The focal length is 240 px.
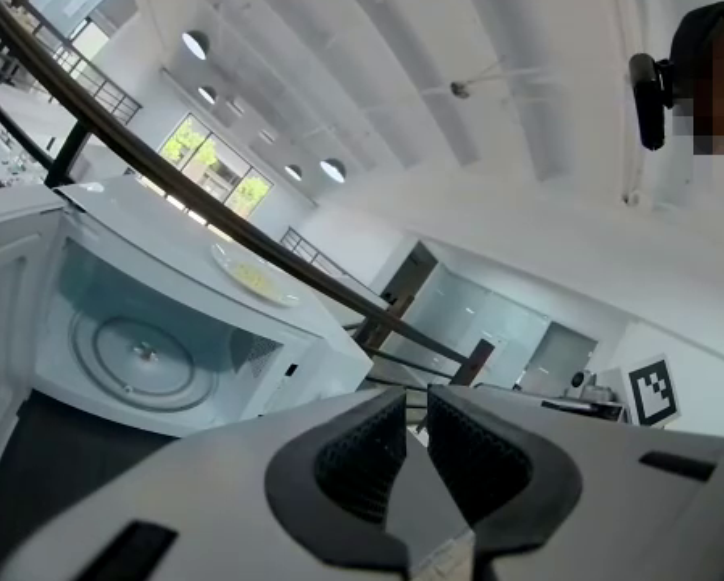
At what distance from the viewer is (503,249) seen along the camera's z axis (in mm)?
2713

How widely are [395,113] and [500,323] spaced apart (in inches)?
170.41

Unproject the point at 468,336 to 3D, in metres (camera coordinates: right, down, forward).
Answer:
(2.107, 0.971, 4.588)

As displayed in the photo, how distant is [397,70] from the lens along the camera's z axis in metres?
2.652

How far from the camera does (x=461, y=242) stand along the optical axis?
10.567 feet

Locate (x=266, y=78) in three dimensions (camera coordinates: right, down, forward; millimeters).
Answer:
(-2366, -4558, 4296)

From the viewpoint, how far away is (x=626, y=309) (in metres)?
1.488

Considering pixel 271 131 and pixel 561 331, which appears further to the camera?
pixel 271 131

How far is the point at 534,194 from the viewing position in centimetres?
257.1

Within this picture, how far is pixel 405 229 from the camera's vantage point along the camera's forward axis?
4.349 metres

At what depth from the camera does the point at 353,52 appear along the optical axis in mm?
2767

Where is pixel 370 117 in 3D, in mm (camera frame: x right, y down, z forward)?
(20, -3152, 3863)

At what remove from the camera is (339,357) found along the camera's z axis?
1.187ft

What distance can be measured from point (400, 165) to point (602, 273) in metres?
4.105

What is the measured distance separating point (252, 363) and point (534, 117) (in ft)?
10.783

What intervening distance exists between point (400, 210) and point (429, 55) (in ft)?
8.650

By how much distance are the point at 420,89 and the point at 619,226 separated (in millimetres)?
3145

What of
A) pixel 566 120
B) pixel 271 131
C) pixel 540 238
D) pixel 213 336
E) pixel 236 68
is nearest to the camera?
pixel 213 336

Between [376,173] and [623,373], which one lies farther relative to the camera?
[376,173]

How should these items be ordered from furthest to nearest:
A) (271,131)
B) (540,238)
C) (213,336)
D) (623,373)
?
(271,131) > (540,238) > (213,336) > (623,373)

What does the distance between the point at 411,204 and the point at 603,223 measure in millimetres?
3126

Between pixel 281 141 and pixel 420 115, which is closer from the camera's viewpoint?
pixel 420 115

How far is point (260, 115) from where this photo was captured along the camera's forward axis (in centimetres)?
529.6
